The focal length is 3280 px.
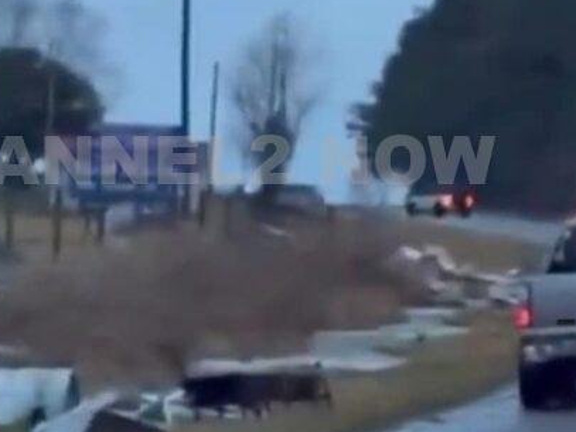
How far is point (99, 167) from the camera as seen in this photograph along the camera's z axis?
49.0 metres

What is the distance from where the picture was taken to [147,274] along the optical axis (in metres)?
39.9

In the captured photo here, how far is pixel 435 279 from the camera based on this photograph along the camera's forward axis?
59.7m

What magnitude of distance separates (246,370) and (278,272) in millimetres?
14398

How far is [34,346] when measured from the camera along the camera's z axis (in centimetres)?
3596

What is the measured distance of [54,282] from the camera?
37455 mm

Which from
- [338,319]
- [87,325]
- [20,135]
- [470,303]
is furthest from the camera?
[20,135]

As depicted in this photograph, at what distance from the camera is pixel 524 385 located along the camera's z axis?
101 ft

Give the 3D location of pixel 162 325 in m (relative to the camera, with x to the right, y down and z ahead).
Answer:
(-1.46, 1.26, 37.97)

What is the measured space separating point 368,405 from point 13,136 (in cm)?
4160

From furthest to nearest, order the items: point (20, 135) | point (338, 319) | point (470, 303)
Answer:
point (20, 135), point (470, 303), point (338, 319)

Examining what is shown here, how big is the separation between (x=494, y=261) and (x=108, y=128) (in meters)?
23.4

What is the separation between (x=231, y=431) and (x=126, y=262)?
12.3 metres

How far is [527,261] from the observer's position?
239 ft

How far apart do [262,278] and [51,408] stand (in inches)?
623

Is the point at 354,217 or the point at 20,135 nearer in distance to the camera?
the point at 354,217

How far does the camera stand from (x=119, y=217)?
171 ft

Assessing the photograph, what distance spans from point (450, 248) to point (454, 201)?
348 centimetres

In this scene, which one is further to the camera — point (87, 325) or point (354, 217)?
point (354, 217)

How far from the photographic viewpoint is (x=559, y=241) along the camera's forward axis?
31.5 metres

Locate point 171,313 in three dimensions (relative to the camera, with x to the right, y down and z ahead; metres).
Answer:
(-1.37, 1.15, 38.66)

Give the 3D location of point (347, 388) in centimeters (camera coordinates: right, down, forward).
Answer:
(62, 180, 3432)
